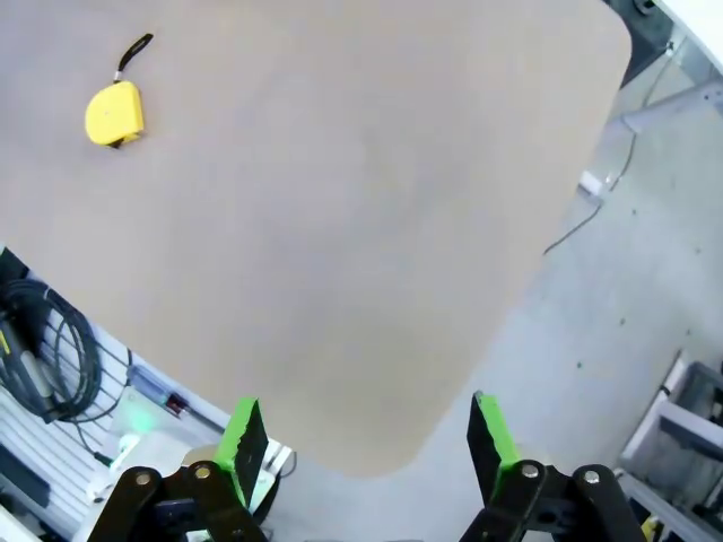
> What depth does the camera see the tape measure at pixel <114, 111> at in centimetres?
roughly 30.8 cm
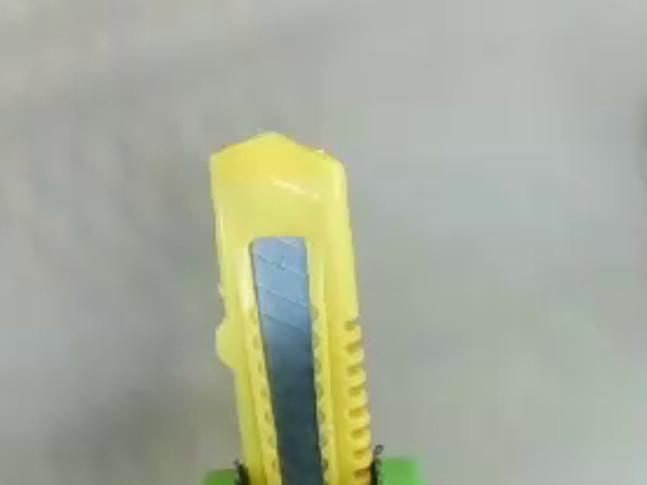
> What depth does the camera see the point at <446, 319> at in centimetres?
roughly 23.2 cm
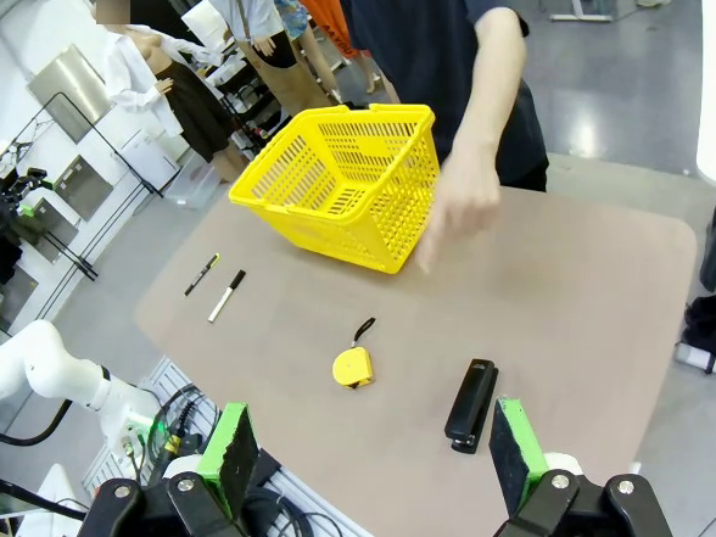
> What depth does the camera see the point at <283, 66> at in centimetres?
roughly 207.3 cm
